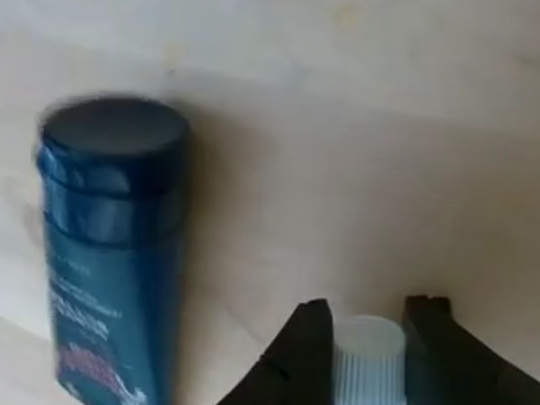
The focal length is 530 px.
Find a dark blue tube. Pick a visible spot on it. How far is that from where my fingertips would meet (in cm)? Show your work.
Where the fingertips would meet: at (369, 316), depth ≈ 11.0 cm
Dark blue tube: at (109, 253), depth ≈ 11.7 cm
Ahead = object depth - fingertip depth = 11.7 - 11.0 = 0.7 cm
Right of the fingertips ≈ -5.7 cm
Down from the fingertips ≈ -1.3 cm
Straight-line distance = √(ahead² + right² + down²) = √(0.7² + (-5.7)² + (-1.3)²) = 5.9 cm
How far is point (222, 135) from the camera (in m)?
0.113
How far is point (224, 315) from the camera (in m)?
0.127
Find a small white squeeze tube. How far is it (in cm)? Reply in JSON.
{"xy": [367, 386], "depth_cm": 9.5}
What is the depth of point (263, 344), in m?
0.126
